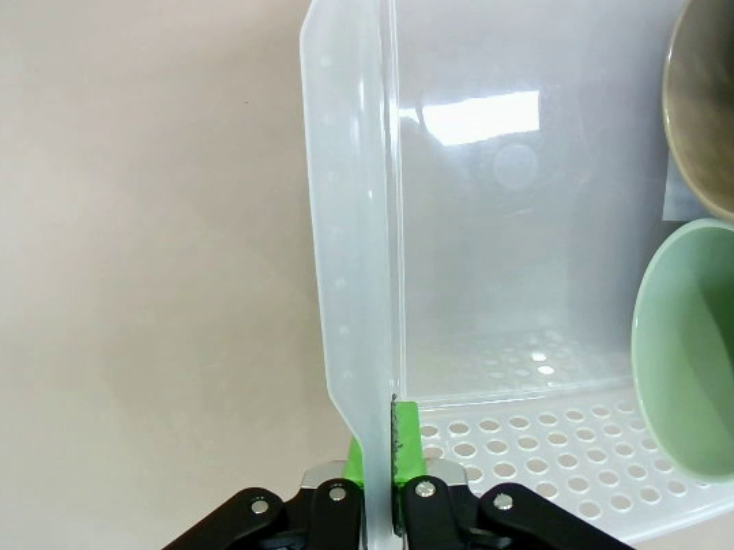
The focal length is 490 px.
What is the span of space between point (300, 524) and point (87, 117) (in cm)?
17.9

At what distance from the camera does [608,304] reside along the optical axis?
0.203 m

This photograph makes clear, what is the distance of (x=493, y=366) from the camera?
21.0cm

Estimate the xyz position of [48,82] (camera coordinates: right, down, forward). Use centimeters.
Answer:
(-13.9, -8.5, 17.2)

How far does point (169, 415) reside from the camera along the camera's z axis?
22.8 cm

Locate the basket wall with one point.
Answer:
(352, 226)

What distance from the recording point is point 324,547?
8.2cm

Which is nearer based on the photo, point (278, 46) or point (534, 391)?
point (278, 46)

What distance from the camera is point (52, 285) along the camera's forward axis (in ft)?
0.678

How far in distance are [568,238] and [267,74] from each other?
136mm

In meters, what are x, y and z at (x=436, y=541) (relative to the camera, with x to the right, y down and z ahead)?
(0.013, 0.049, 0.082)

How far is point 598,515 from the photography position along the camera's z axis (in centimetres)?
15.5

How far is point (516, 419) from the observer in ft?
0.674

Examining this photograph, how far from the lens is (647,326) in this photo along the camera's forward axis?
6.95 inches

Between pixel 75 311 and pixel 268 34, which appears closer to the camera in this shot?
pixel 268 34

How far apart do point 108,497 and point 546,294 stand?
0.906 ft

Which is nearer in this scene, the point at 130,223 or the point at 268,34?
the point at 268,34

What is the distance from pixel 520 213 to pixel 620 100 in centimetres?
6.5
